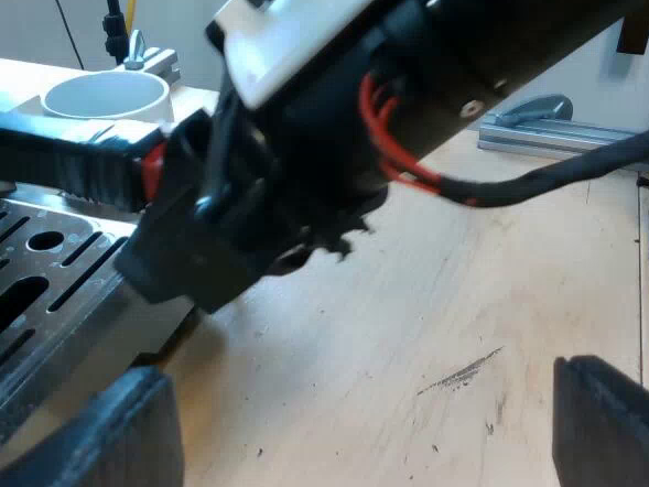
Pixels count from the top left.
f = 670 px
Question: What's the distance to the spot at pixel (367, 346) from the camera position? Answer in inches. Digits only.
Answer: 15.2

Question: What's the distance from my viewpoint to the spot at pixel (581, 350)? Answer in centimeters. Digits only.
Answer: 38.1

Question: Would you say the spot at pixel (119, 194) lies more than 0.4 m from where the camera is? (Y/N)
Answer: N

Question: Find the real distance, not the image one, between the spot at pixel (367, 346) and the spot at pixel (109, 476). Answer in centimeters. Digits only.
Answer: 30.1

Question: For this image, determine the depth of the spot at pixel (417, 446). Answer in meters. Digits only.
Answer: 0.326

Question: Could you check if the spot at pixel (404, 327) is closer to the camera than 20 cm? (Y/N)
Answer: N

